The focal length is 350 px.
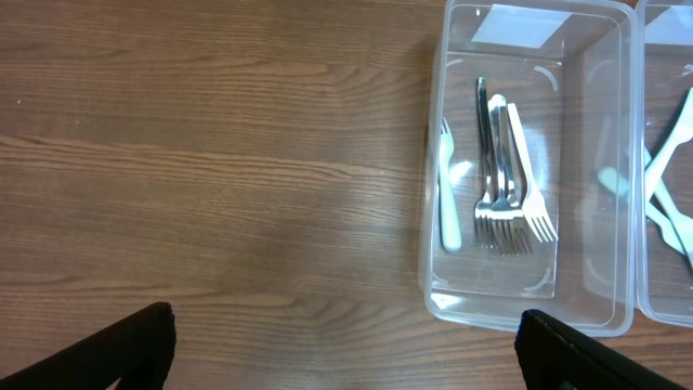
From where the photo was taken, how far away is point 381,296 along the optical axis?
40.8 cm

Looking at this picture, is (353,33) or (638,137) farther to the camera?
(353,33)

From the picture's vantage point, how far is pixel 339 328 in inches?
15.92

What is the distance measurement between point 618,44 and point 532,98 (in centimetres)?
9.7

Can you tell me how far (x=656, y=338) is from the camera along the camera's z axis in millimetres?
402

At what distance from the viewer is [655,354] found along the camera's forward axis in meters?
0.400

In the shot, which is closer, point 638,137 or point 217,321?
point 638,137

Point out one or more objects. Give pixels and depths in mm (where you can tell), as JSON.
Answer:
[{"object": "fork container", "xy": [434, 217]}, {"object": "containers", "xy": [500, 285], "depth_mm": 407}]

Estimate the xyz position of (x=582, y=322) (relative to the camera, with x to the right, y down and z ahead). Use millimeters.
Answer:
(214, 115, 319)

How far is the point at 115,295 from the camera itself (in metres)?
0.410

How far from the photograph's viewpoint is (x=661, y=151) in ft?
1.342

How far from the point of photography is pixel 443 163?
411mm

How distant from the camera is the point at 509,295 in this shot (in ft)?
1.333

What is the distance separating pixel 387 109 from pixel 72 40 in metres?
0.410

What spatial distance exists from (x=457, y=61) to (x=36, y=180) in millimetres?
536

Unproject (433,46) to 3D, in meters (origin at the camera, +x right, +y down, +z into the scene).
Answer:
(0.107, -0.188, 0.438)

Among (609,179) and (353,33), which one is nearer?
(609,179)

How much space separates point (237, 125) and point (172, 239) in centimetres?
15.8
